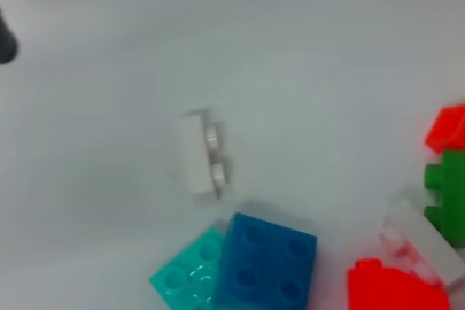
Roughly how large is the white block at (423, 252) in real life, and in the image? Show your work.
True size ≈ 3.2 cm
Edge pixels: (387, 211), (452, 285)
Size in pixels = √((452 − 387)² + (285 − 211)²) = 98 px
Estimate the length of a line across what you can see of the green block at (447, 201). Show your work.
True size ≈ 3.2 cm
Edge pixels: (447, 150), (447, 241)
Size in pixels = 241 − 150 = 91 px
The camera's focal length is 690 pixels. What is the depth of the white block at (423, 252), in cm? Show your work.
Distance = focal length × true size / size in pixels = 690 × 3.2 / 98 = 22.5 cm
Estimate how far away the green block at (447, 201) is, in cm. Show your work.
Distance = focal length × true size / size in pixels = 690 × 3.2 / 91 = 24.3 cm
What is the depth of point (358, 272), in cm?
23.7
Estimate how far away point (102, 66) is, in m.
0.296
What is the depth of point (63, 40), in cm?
30.4
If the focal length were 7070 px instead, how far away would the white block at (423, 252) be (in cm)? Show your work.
Distance = focal length × true size / size in pixels = 7070 × 3.2 / 98 = 230.9 cm
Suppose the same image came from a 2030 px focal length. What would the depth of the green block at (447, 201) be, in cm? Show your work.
Distance = focal length × true size / size in pixels = 2030 × 3.2 / 91 = 71.4 cm
